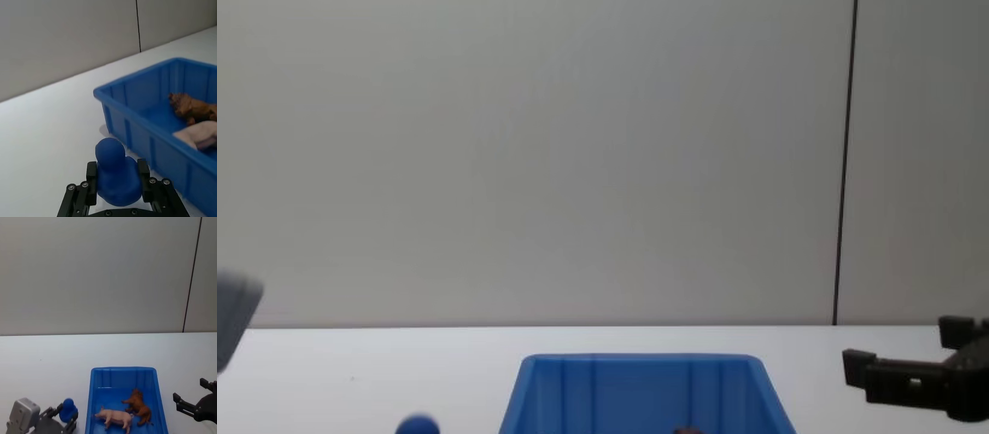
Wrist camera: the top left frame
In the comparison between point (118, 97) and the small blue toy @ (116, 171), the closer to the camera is the small blue toy @ (116, 171).
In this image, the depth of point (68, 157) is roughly 27.3 centimeters.
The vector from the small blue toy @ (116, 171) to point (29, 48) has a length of 40.9 centimeters.
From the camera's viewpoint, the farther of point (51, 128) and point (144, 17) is point (144, 17).
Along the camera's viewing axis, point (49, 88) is 49.8 centimeters out.
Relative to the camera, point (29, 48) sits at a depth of 46.5 centimeters.
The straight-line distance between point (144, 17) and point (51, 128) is 47.6 centimeters.
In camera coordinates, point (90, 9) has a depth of 51.3 centimeters.
